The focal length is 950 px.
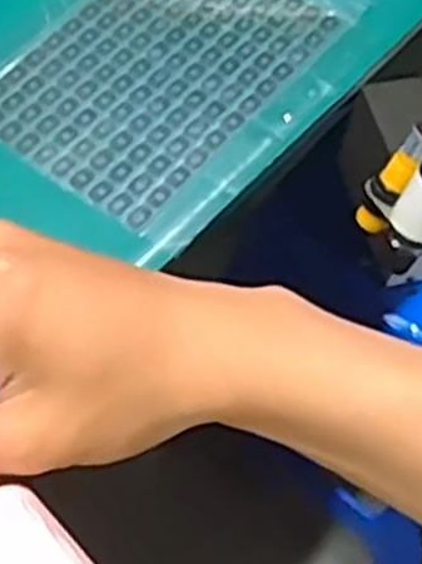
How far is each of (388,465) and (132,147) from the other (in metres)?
0.18

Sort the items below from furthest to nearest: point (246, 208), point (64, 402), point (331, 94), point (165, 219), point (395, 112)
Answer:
point (246, 208) → point (395, 112) → point (331, 94) → point (165, 219) → point (64, 402)

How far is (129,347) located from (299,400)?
0.06 metres

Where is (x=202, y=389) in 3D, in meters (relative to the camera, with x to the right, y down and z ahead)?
(-0.003, 0.034, 0.303)

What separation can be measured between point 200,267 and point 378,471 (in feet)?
1.73

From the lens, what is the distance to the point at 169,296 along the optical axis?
1.028ft

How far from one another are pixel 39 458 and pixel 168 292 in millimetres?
68

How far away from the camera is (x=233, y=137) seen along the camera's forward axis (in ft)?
1.40

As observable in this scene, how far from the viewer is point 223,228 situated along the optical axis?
2.733 ft

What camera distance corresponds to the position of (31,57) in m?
0.45

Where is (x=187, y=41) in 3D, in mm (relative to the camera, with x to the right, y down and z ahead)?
(-12, -116, 456)

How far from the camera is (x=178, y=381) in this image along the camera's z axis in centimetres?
30.1

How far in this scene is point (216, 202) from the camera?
40.8 cm

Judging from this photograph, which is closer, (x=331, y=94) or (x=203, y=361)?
(x=203, y=361)

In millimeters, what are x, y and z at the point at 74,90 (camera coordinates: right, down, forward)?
(-64, -89, 437)

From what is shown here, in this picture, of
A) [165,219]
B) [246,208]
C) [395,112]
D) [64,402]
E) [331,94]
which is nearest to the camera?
[64,402]

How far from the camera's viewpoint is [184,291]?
322 mm

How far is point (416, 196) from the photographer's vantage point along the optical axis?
0.49m

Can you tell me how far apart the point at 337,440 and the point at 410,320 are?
18.28 inches

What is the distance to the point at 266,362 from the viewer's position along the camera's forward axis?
1.003 ft

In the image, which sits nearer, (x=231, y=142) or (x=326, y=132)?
(x=231, y=142)

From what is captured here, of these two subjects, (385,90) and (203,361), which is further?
(385,90)

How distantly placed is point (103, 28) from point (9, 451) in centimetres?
24.4
